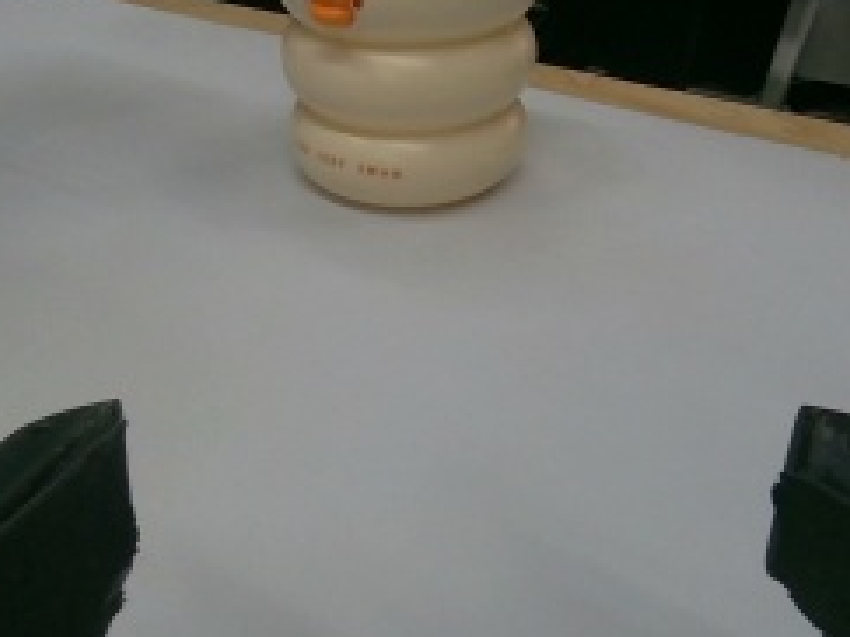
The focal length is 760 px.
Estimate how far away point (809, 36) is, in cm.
144.8
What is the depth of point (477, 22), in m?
0.266
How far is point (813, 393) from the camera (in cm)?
22.4
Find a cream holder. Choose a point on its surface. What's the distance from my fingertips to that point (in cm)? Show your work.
Where the fingertips would meet: at (433, 445), depth ≈ 11.2 cm
Cream holder: at (414, 89), depth ≈ 27.4 cm
Forward = object depth − fingertip depth = 27.4 − 11.2 = 16.2 cm
Right of the fingertips ≈ 0.6 cm
Down from the fingertips ≈ -11.9 cm
Straight-line distance = √(forward² + right² + down²) = √(16.2² + 0.6² + (-11.9)²) = 20.1 cm
